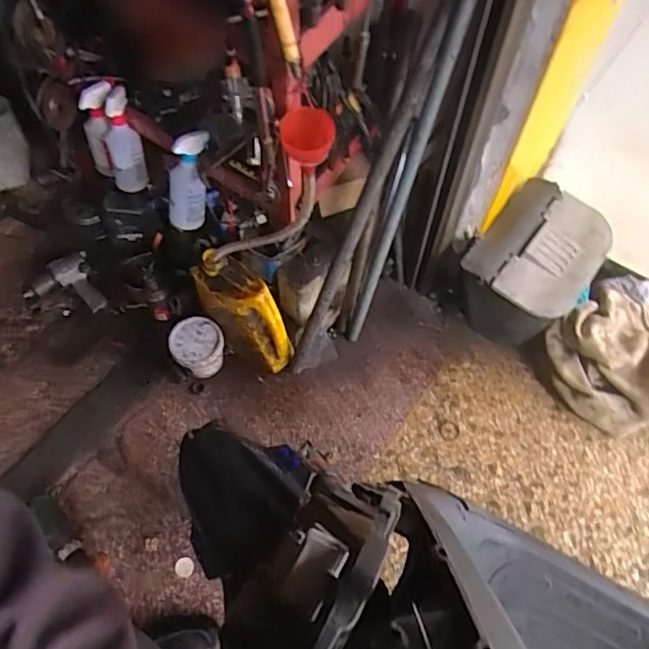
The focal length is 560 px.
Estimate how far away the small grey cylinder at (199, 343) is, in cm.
130.6
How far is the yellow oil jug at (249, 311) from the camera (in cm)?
124.5
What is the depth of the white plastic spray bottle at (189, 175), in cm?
114.5
